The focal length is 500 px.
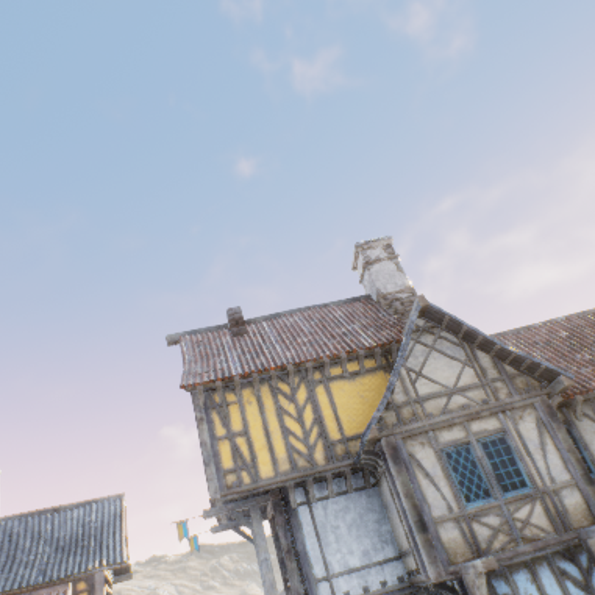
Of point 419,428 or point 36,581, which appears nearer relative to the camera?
point 419,428

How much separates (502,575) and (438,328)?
18.7ft

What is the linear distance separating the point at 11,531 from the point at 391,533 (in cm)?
1505

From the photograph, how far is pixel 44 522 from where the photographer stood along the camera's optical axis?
19.1 metres

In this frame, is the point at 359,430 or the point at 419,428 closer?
the point at 419,428

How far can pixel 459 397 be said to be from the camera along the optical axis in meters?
12.2

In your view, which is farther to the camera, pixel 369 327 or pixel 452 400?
pixel 369 327

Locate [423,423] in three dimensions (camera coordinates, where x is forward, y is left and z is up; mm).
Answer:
(11763, -2939, -3058)

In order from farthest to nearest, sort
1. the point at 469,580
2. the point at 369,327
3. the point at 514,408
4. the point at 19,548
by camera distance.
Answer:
the point at 19,548 > the point at 369,327 > the point at 514,408 > the point at 469,580

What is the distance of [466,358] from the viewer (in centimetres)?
1269

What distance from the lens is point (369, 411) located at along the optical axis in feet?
45.2

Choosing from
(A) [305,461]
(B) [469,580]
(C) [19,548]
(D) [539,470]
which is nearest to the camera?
(B) [469,580]

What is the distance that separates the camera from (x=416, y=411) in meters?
11.9

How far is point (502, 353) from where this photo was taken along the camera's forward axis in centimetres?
1245

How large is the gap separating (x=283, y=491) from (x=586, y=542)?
22.3 feet

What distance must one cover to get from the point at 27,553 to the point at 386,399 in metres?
15.3

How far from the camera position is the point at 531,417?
467 inches

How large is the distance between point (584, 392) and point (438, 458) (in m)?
4.56

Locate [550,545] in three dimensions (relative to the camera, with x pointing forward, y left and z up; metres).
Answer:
(10.43, -5.22, -5.23)

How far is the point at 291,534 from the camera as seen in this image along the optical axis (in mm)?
13249

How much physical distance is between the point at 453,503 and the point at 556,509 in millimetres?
2127

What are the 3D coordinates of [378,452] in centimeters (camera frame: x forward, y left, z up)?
(1209, -195, -385)

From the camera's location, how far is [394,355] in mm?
14657
